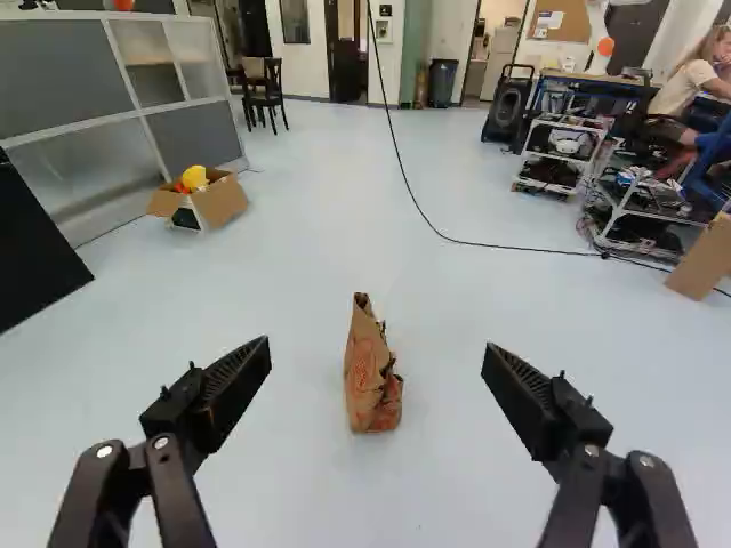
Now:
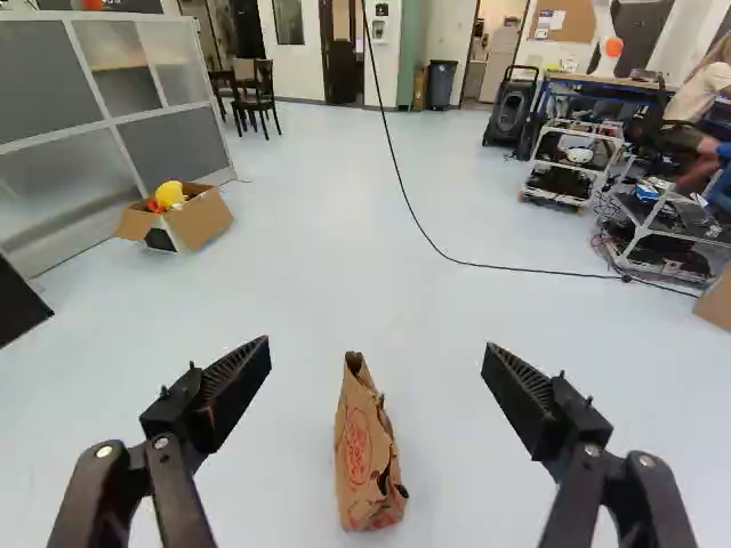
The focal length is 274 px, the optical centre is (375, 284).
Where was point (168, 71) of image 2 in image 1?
[190, 67]
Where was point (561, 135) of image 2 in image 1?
[552, 128]
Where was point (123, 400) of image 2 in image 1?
[164, 344]
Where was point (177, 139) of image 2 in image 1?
[197, 130]
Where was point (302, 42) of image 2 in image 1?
[307, 41]
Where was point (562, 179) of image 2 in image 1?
[553, 170]
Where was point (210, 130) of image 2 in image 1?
[227, 122]
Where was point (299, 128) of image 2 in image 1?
[306, 124]
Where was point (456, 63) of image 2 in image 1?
[457, 62]
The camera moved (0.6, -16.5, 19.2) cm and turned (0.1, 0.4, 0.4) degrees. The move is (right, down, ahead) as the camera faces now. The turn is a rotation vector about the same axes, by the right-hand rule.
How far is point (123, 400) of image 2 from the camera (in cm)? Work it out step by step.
Same point in image 1: (164, 344)
Lens distortion: small
Corrected for the turn = (164, 344) rotated by (-0.1, -0.4, -0.4) degrees = (161, 346)
Disparity in y = 346 - 400 = -54 px
Pixels from centre = 346 - 284 = 62 px
Depth = (focal length · move down - pixels from centre · move ahead) / disparity = (274 · (-16.5) - 62 · 19.2) / (-54) = (-4521 - 1190.4) / (-54) = -5711.4 / (-54) = 105.8 cm
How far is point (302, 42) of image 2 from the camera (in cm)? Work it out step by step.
Same point in image 1: (307, 41)
Lens distortion: small
Corrected for the turn = (307, 41) rotated by (-0.1, -0.4, -0.4) degrees = (303, 42)
Disparity in x = 303 - 302 = 1 px, too small to triangulate
Depth by eye ≈ 633.3 cm
